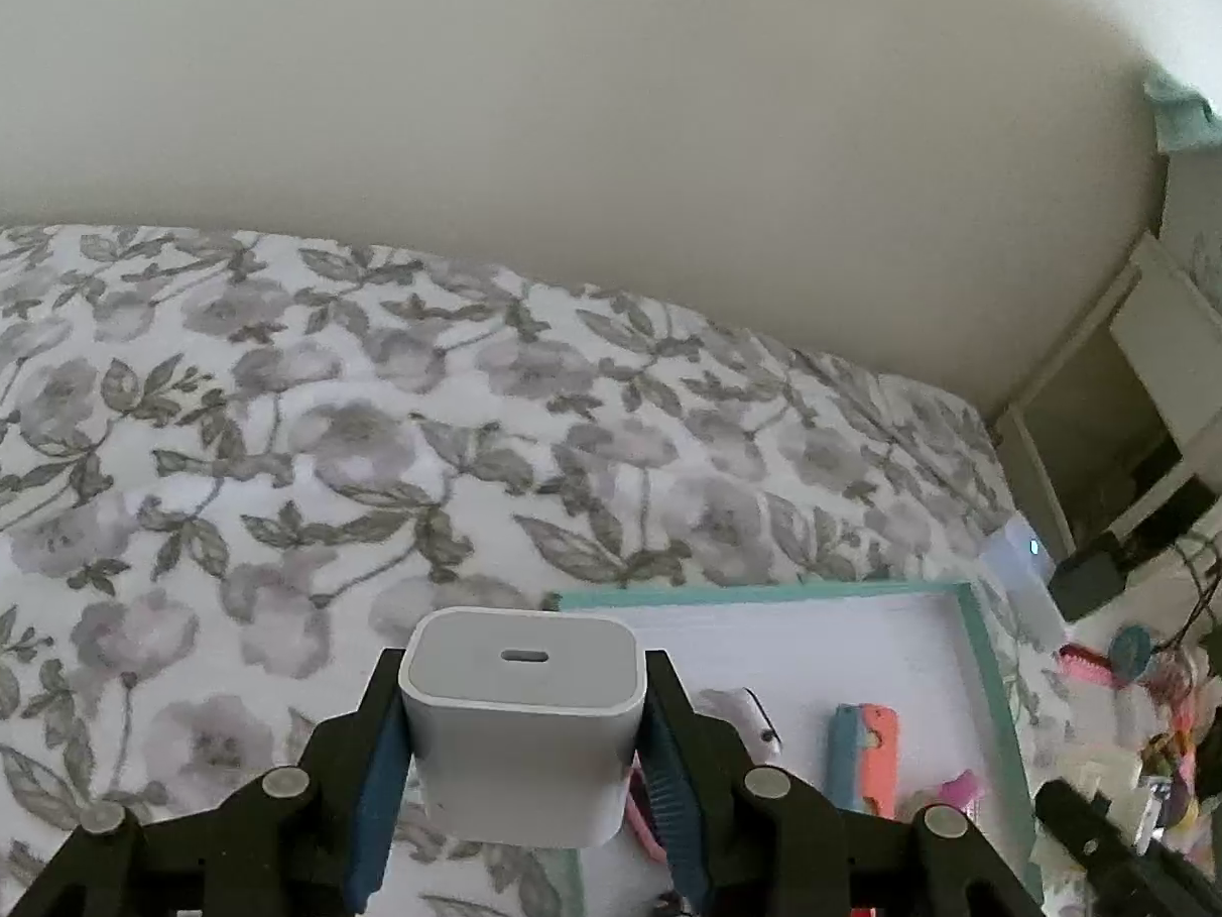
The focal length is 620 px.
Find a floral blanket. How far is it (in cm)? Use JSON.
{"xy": [76, 513], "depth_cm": 26.6}
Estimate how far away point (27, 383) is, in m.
0.316
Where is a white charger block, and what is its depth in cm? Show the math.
Position in the image: (523, 709)
Endpoints: (408, 720), (634, 736)
Span in pixels = sqrt((634 - 408)^2 + (736 - 720)^2) = 227 px
Actual span ≈ 3.9 cm
Distance = focal length * actual span / span in pixels = 620 * 3.9 / 227 = 10.7 cm
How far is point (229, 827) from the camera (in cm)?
6.7
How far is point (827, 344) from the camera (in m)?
0.520
